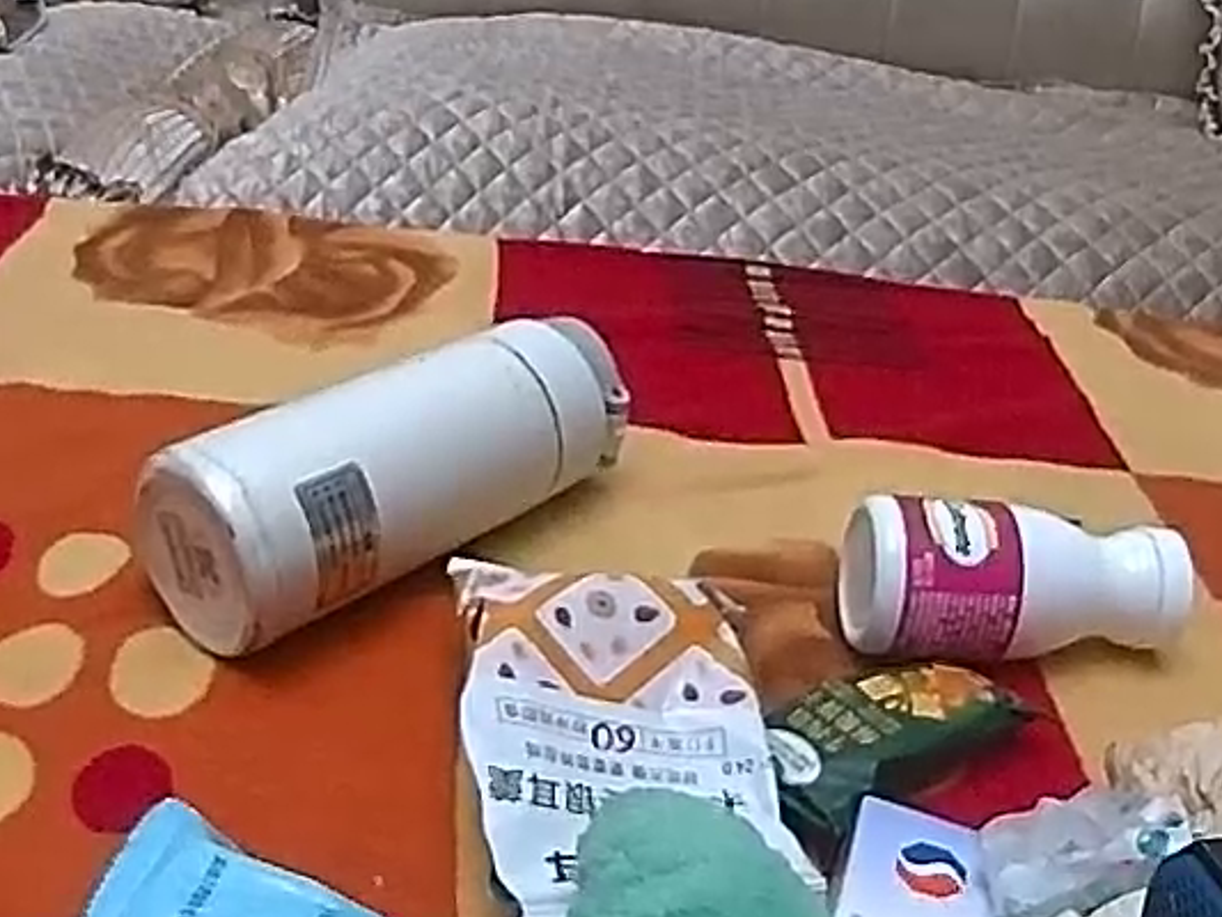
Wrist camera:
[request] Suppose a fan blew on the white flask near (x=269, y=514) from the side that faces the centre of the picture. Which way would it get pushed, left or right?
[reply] Left.
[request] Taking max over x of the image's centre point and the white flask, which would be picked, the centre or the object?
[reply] The centre.
